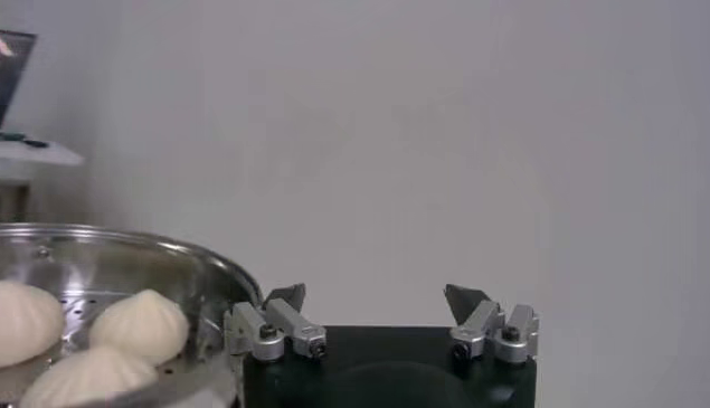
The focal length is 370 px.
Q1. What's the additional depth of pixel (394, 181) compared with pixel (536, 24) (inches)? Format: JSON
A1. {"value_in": 3.8}

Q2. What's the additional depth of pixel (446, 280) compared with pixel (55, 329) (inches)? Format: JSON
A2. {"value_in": 5.9}

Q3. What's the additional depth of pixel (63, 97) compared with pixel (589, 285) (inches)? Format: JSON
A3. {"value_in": 30.3}

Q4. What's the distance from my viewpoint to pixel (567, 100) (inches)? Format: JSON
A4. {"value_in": 15.3}

